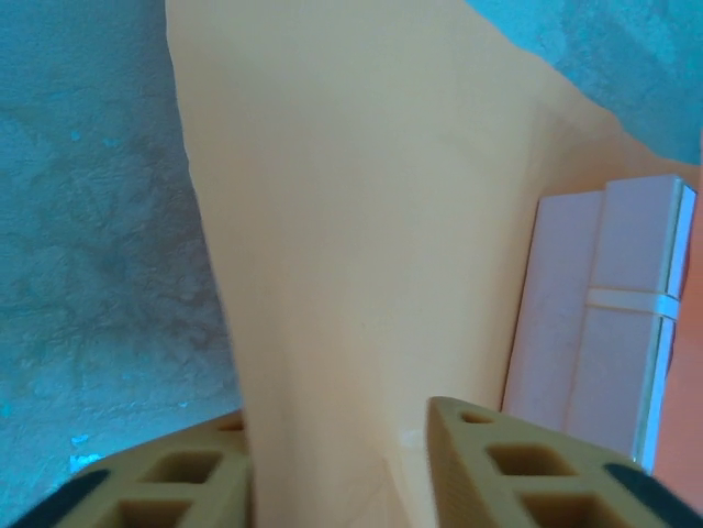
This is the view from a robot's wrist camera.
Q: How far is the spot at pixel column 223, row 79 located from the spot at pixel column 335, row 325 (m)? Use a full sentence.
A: Between the spot at pixel column 223, row 79 and the spot at pixel column 335, row 325, the distance is 0.10 metres.
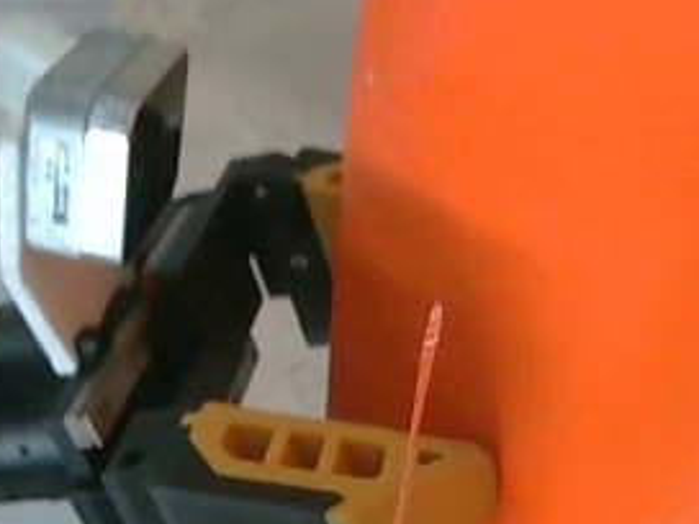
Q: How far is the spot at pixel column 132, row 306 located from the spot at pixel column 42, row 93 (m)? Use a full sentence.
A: Between the spot at pixel column 132, row 306 and the spot at pixel column 42, row 93, the distance is 0.06 metres.
